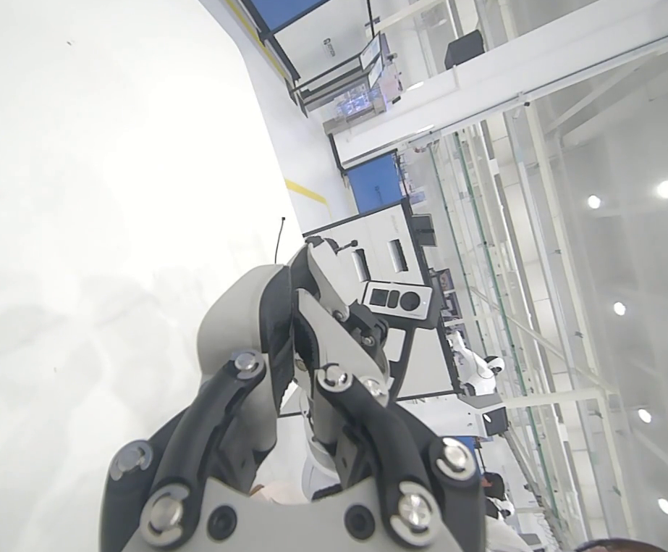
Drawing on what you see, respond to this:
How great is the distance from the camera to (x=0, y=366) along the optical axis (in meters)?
0.13

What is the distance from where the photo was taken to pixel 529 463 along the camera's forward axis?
4.64m

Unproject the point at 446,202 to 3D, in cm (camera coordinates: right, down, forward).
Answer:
(154.2, -101.6, 484.7)

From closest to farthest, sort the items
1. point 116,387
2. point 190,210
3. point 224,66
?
1. point 116,387
2. point 190,210
3. point 224,66

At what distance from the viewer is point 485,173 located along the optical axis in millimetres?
4706

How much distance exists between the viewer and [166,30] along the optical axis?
0.36 m

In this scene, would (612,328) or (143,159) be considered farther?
(612,328)

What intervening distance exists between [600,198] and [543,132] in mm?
1090

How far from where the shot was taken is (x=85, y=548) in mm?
141

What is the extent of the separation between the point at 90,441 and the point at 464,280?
510.8 cm

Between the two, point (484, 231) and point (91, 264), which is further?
point (484, 231)

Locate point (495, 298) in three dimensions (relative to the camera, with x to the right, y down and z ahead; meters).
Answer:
(2.206, 0.314, 4.861)

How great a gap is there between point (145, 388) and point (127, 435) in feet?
0.10

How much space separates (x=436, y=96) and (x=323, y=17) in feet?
4.90

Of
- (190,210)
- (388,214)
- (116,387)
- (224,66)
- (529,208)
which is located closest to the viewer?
(116,387)

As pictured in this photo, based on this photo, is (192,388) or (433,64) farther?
(433,64)

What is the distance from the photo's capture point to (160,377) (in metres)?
0.22

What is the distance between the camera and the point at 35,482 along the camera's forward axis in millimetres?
129

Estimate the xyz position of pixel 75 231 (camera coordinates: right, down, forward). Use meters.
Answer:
(-0.163, -0.028, 0.187)

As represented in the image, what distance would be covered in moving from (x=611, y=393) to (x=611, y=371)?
0.24 meters

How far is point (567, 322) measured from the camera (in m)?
4.40

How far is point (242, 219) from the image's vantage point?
0.41m

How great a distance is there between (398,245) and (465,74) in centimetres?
304.9
